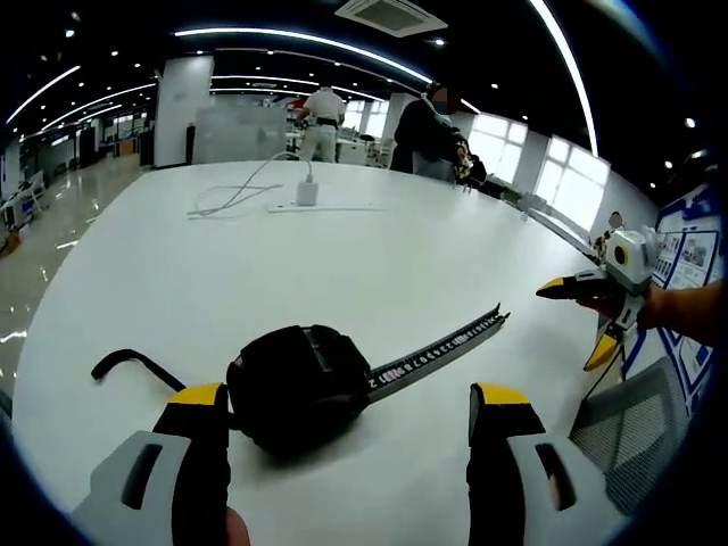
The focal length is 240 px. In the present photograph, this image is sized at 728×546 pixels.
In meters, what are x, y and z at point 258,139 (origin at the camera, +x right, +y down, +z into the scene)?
(-0.430, -0.594, 0.861)

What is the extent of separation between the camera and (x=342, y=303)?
0.902ft

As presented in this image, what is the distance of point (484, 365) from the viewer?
23.1 centimetres

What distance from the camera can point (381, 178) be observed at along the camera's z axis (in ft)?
3.164

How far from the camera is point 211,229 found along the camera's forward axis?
350 millimetres

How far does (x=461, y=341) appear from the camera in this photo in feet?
0.793

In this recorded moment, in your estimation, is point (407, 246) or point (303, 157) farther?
point (303, 157)

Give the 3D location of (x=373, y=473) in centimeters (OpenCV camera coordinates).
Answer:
(1.1, 14.0, 12.7)

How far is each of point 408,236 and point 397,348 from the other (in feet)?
0.982

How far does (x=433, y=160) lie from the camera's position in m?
1.371

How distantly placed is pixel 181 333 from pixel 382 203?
0.578 m

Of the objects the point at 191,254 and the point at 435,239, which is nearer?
the point at 191,254

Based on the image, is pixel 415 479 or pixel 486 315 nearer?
pixel 415 479

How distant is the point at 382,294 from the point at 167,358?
0.840ft

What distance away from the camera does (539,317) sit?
335 mm

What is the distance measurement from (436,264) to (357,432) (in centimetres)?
31.7

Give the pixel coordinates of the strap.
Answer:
(131, 355)

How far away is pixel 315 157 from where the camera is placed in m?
2.456
